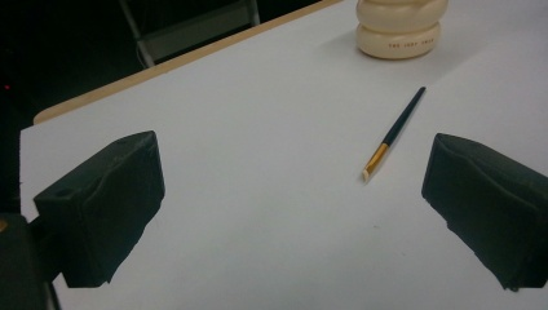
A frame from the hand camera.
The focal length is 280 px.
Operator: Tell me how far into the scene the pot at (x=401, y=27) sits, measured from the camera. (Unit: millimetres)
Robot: about 320 mm
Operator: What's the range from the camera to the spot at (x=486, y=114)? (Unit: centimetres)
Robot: about 25.1 cm
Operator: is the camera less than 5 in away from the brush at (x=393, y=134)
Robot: nope
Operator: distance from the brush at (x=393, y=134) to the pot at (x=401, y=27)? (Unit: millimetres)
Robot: about 158 mm
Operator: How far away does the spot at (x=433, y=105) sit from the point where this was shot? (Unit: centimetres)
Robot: about 27.1 cm
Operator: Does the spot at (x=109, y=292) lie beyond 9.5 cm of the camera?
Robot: yep
